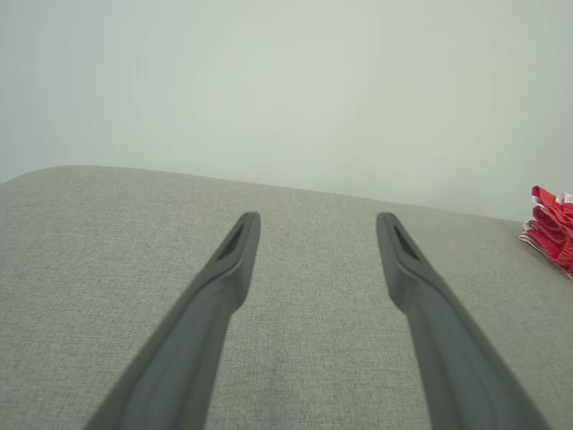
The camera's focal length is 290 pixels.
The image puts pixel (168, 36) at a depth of 0.445 metres.
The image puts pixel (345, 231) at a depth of 0.343 metres.
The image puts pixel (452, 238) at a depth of 0.368 metres.
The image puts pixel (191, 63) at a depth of 0.465 metres.
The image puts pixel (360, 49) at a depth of 0.458 metres.
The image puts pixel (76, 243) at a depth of 0.259 metres.
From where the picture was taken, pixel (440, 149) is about 0.551 metres away.
